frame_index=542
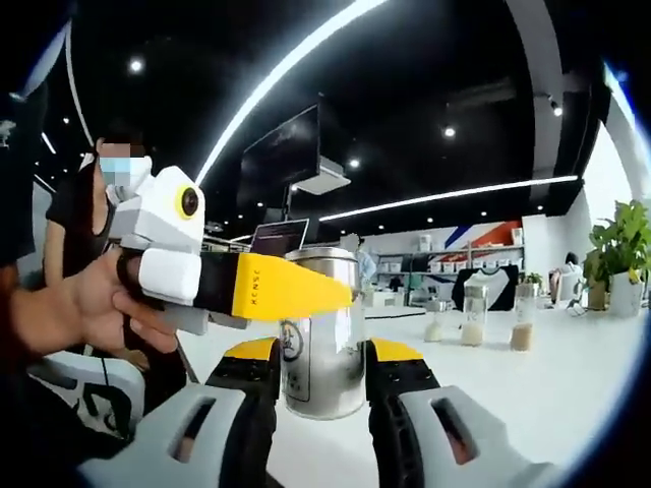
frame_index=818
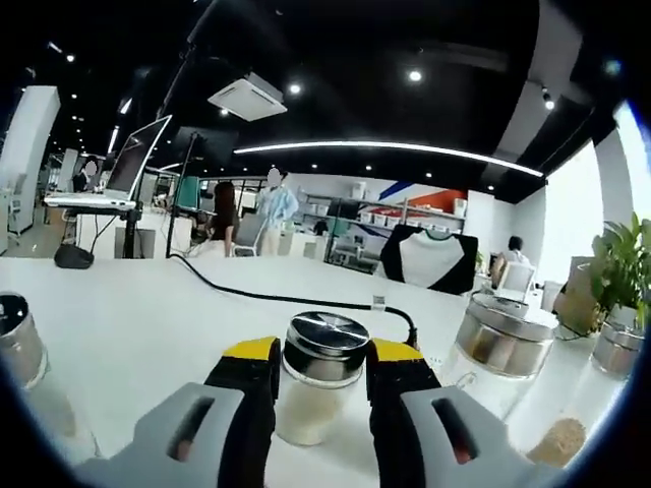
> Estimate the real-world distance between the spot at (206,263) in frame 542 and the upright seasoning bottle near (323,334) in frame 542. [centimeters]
6.1 cm
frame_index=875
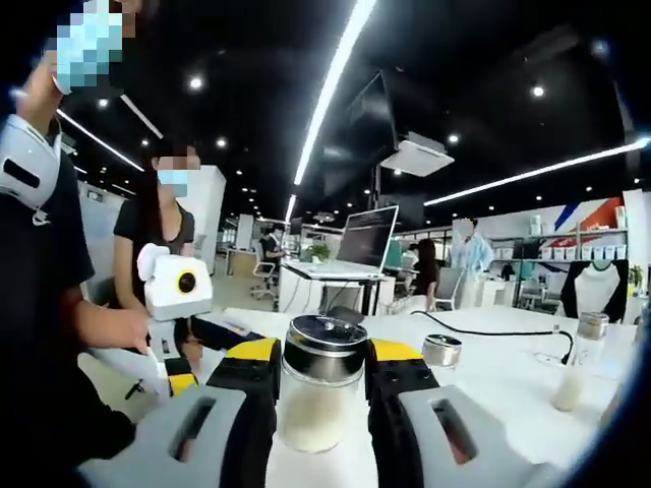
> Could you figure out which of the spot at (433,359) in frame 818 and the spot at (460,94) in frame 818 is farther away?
the spot at (460,94) in frame 818
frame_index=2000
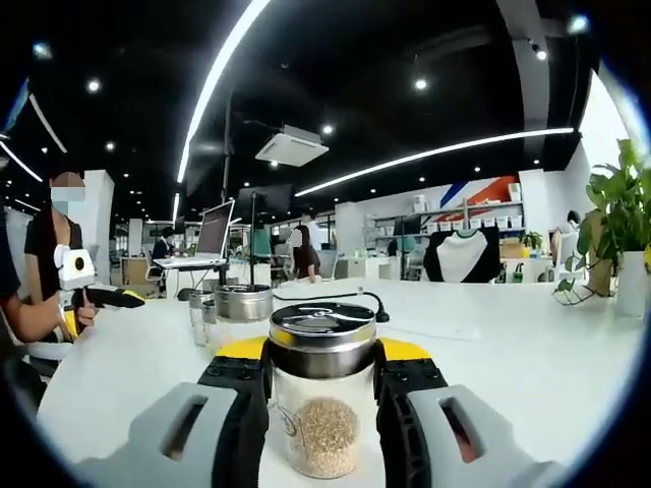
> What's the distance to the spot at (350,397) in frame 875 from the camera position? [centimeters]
9.5 cm
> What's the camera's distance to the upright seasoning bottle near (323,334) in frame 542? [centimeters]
9.3 cm
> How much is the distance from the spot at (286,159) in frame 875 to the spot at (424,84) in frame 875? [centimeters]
325.3 cm
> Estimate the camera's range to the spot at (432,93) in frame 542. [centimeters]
182.4 cm
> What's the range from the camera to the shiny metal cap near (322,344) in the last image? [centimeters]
8.2 cm
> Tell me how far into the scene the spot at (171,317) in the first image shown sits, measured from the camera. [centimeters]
10.0 cm
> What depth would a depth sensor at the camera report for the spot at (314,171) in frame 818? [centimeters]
592.4 cm
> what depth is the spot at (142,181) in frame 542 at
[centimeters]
10.8 cm
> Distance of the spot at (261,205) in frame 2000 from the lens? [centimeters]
202.5 cm
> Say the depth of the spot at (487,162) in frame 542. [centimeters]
262.6 cm
